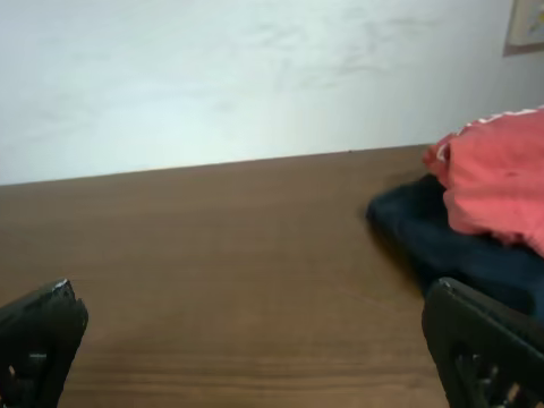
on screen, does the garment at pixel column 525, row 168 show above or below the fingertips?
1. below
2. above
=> 2
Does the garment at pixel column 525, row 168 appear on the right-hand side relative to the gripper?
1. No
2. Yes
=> 2
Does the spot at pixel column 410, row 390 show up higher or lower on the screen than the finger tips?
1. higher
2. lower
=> 2
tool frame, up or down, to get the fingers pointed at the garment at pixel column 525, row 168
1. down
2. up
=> 1
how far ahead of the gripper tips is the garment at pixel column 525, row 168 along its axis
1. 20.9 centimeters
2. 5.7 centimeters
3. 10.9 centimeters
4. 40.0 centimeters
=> 1
